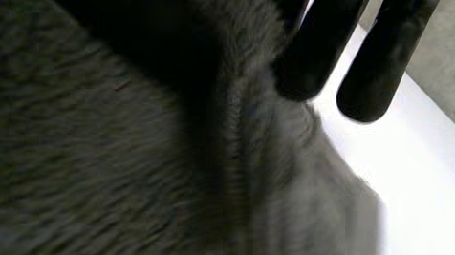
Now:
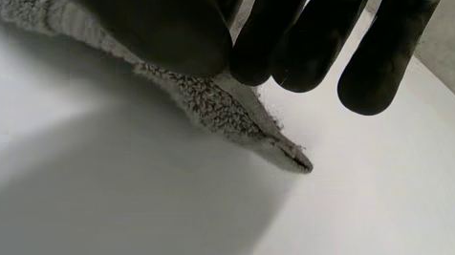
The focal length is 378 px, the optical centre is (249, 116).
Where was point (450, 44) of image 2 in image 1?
out of view
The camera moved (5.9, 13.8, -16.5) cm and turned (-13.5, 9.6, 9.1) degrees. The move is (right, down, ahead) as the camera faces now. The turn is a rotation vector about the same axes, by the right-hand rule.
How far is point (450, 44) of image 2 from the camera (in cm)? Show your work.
Match in image 1: out of view, so can't triangulate
Depth by eye ≈ 59.1 cm
